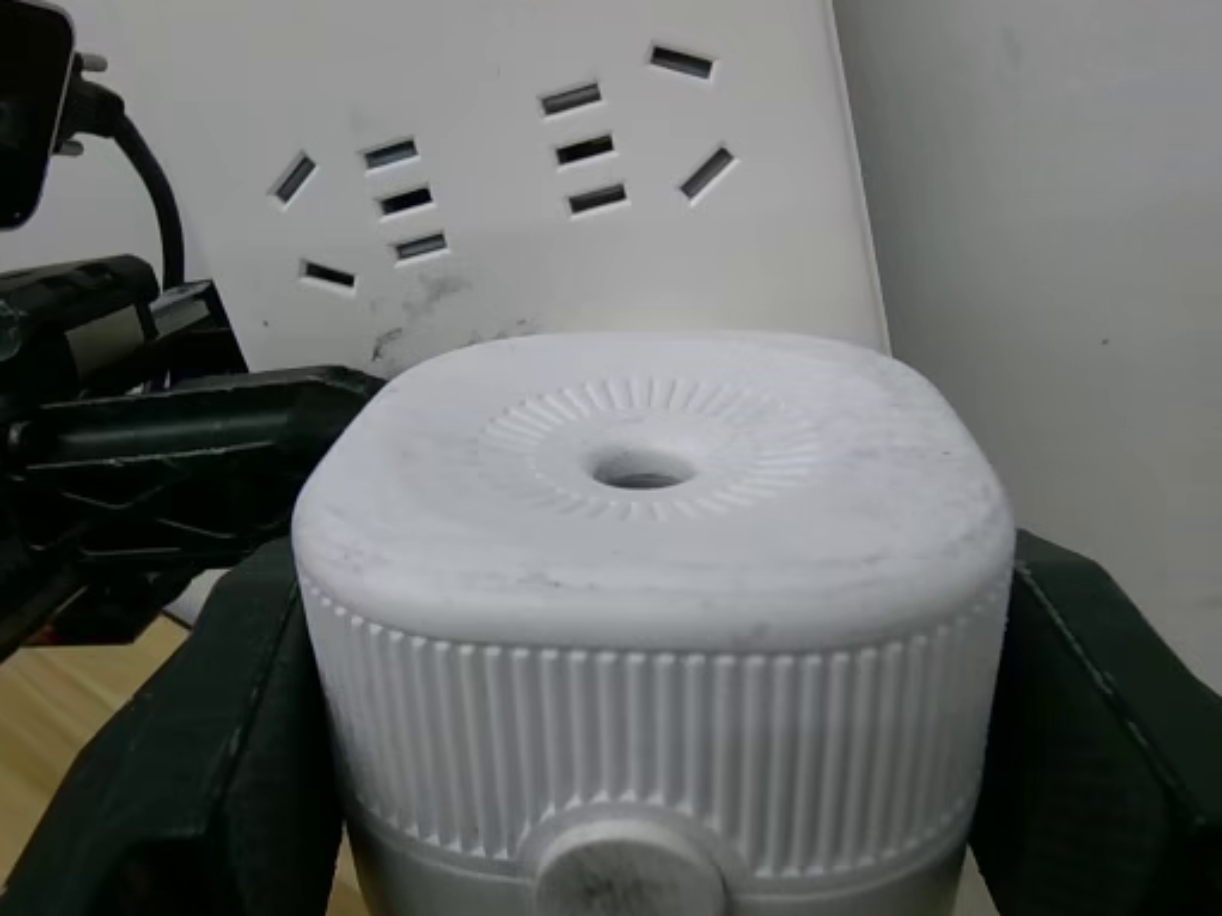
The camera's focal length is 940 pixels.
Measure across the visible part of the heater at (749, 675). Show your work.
Real span ≈ 5.0 cm
Edges: (319, 675), (996, 675)
Apparent span = 996 - 319 = 677 px
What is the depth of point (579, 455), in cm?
8.2
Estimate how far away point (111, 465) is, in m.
0.122
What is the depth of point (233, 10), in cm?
11.2
